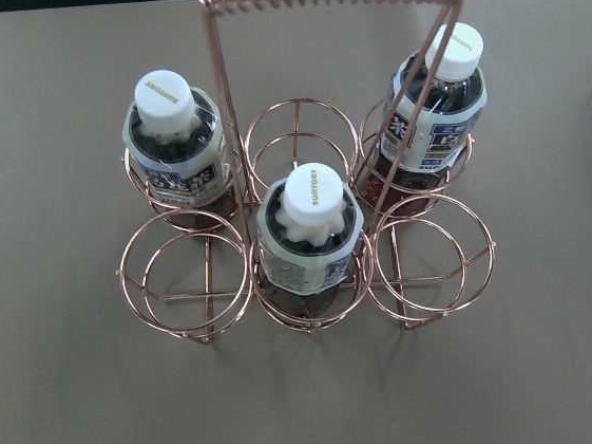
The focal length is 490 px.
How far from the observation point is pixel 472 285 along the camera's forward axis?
18.02 inches

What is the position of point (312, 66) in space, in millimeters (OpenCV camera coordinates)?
(18, -167, 526)

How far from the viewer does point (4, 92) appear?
1.661 ft

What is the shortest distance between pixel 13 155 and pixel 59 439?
0.878ft

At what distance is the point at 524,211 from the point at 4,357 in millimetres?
497

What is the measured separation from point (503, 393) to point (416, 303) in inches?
4.20

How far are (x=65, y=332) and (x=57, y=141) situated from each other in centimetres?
18.8

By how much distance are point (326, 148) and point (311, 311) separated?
169 mm

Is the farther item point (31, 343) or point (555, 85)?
point (555, 85)

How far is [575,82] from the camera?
1.738 feet

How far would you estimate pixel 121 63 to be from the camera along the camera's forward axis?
1.707 ft

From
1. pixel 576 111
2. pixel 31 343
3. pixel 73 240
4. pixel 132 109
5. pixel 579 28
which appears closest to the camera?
pixel 132 109

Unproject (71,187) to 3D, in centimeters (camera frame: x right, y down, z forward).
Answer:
(-21.6, -3.3, 47.7)

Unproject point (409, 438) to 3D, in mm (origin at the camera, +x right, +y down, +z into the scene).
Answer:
(97, 183, 415)

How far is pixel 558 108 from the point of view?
0.52 m

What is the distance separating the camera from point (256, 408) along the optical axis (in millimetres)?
420

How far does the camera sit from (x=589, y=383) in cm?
43.3

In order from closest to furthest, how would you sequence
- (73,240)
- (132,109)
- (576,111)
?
(132,109), (73,240), (576,111)

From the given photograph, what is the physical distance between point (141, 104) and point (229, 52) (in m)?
0.29

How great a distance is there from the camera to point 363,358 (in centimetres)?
43.4

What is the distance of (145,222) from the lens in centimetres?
46.8

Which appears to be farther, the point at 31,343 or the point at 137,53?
the point at 137,53
